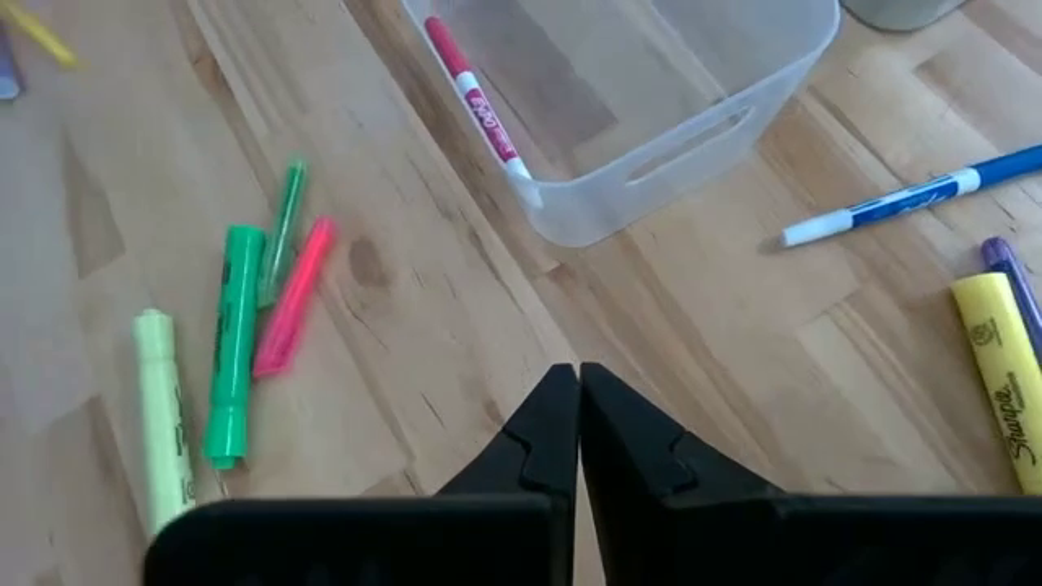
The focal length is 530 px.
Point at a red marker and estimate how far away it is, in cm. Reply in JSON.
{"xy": [280, 341], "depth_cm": 26.1}
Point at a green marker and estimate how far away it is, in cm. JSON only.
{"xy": [245, 241], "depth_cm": 27.2}
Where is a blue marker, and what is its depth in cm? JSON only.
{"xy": [982, 176], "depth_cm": 23.8}
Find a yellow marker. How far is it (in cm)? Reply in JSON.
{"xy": [1011, 373], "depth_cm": 21.0}
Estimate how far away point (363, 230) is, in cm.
28.3
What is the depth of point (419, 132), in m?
0.296
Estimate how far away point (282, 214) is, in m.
0.284
